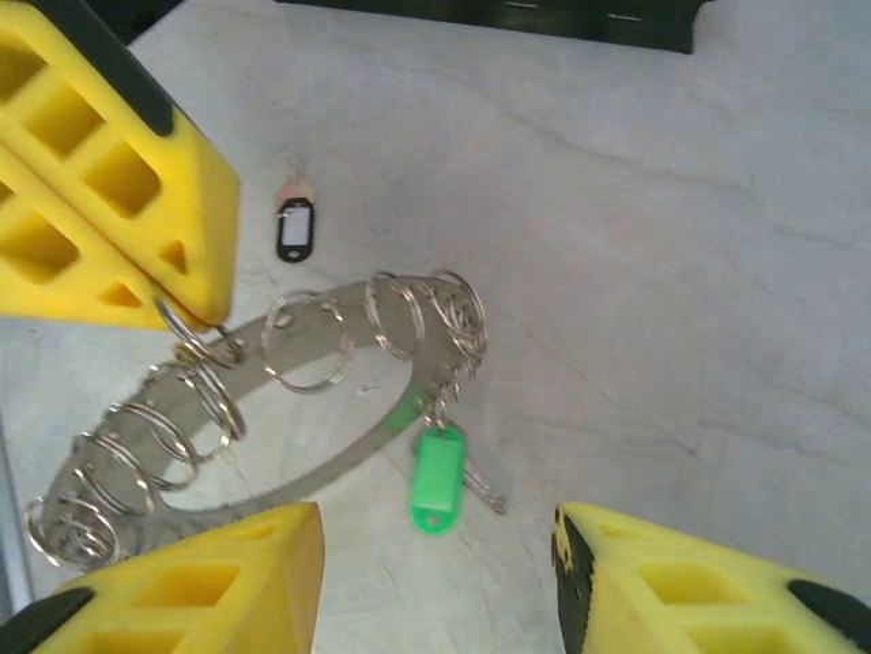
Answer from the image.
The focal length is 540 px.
1. Seen from the camera, does reaching the green-headed key at pixel (436, 477) from its left put the hand between the black-headed key at pixel (294, 228) and the green-headed key at pixel (436, 477)?
Yes
2. A tool is carried from the green-headed key at pixel (436, 477) straight over to the black-headed key at pixel (294, 228). Does it head left or right in the picture?
Left
3. Suppose you list the objects from nearest to farthest relative to the camera. Is the black-headed key at pixel (294, 228) listed earlier than the green-headed key at pixel (436, 477)?
No
